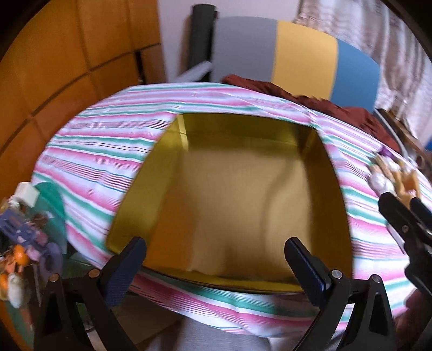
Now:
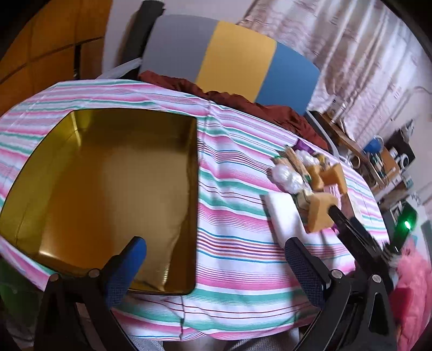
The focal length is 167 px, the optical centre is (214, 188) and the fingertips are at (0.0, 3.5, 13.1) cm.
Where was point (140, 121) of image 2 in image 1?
[251, 127]
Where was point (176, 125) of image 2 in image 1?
[294, 132]
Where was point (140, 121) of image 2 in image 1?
[251, 126]
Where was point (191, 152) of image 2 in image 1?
[308, 159]
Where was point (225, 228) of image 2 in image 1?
[351, 231]
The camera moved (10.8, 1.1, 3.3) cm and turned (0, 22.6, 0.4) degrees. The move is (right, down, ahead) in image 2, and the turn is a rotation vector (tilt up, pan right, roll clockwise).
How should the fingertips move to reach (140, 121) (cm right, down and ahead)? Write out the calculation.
In image 1: (251, 127)
Lens distortion: too large to triangulate
Depth ~ 27.3 cm
Right of the camera ~ -14.1 cm
Down from the camera ~ -12.7 cm
Offset = (right, down, depth) - fingertips = (-14.1, -12.7, 27.3) - (0.0, 3.5, 13.1) = (-14.1, -16.2, 14.2) cm
If I closed now, would that point be between the fingertips? no
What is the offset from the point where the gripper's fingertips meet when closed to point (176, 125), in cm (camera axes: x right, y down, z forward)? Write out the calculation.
In image 1: (294, 132)
Lens distortion: too large to triangulate
Depth ~ 28.7 cm
Right of the camera ~ -7.0 cm
Down from the camera ~ -11.8 cm
Offset = (right, down, depth) - fingertips = (-7.0, -11.8, 28.7) - (0.0, 3.5, 13.1) = (-7.0, -15.3, 15.6) cm
If I closed now, would that point be between the fingertips? no
